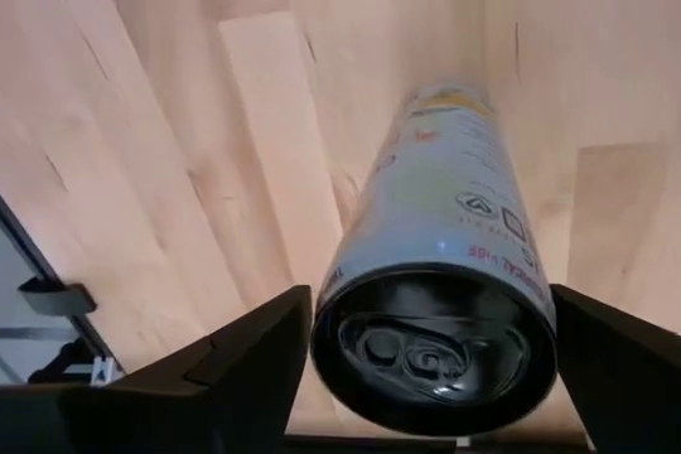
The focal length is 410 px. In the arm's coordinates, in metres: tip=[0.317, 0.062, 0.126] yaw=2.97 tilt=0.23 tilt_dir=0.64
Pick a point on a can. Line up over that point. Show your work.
Can: at (433, 329)
Spot straight below the gripper: (431, 298)
Offset right in the image: about 0.001 m
Offset up in the image: about 0.005 m (measured in the arm's xy plane; from this camera angle, the point appears below the landing spot)
Image right, in the arm's axes = (cos(yaw), sin(yaw)) = (cos(2.97), sin(2.97)) = (-0.985, 0.171)
Image up, in the arm's axes = (-sin(yaw), cos(yaw)) = (-0.171, -0.985)
Move = offset right * image right + offset up * image up = 0.001 * (-0.985, 0.171) + 0.005 * (-0.171, -0.985) = (-0.002, -0.005) m
New position = tip + move = (0.317, 0.062) + (-0.002, -0.005) = (0.315, 0.057) m
Length of the move = sqrt((-0.002)^2 + (-0.005)^2) = 0.005 m
Lined up already (within 0.02 m)? 0.005 < 0.02, so yes
